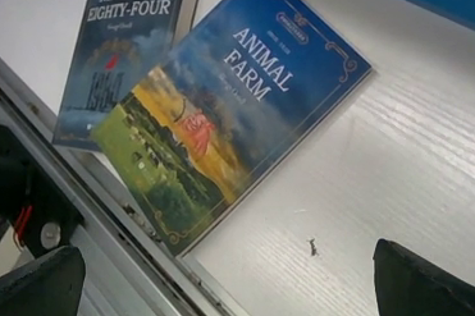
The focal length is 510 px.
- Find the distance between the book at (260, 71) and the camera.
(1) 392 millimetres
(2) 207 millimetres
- 1
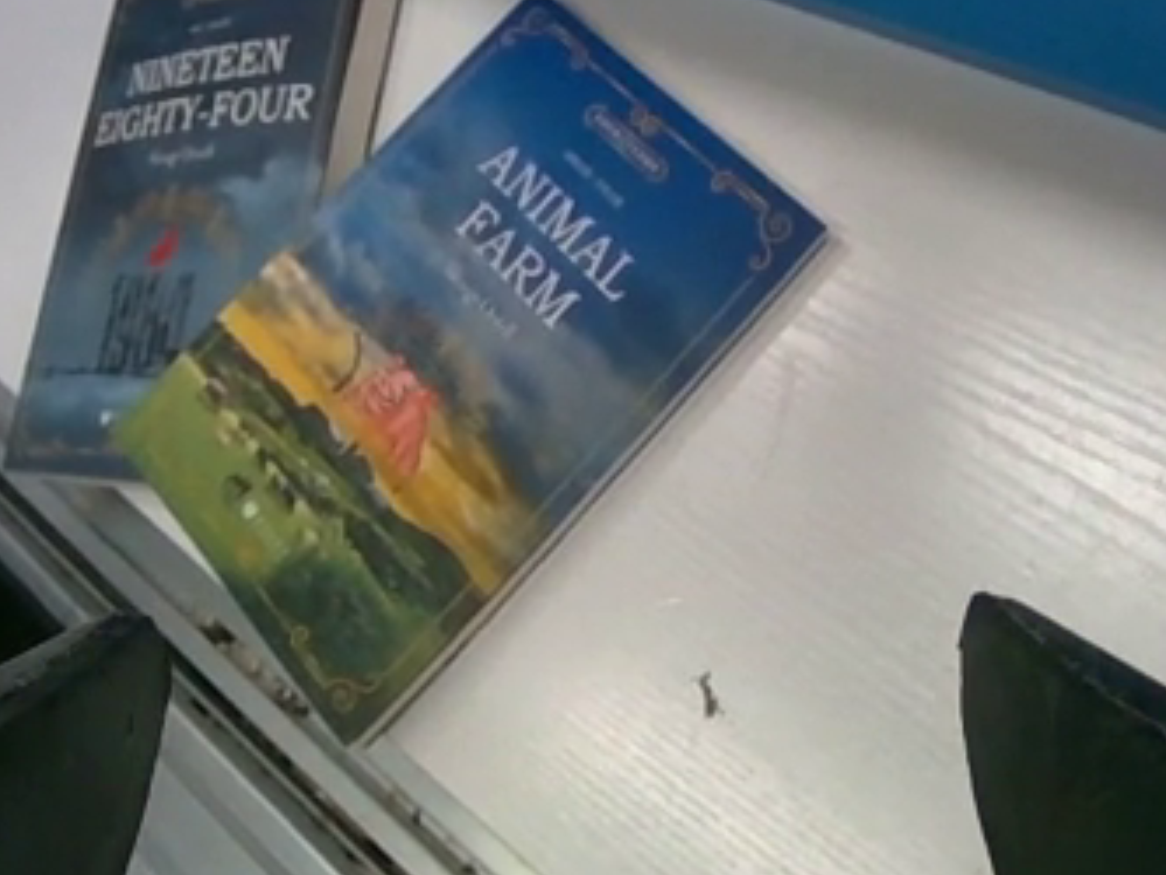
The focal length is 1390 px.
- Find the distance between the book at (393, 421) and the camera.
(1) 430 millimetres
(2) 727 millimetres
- 1
